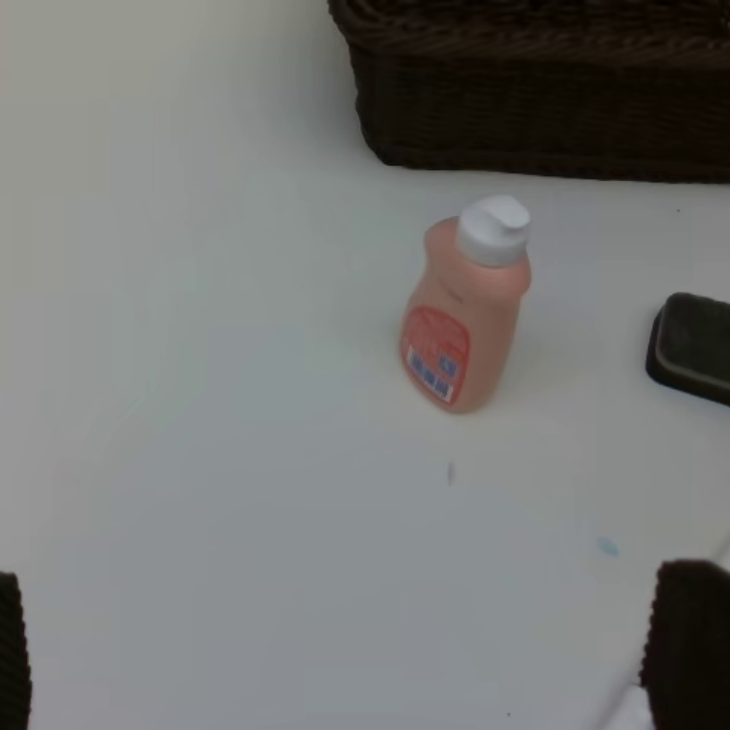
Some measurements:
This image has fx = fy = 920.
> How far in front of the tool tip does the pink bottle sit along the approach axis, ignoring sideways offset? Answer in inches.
9.5
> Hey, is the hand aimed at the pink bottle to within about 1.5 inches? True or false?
false
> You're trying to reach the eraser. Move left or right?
right
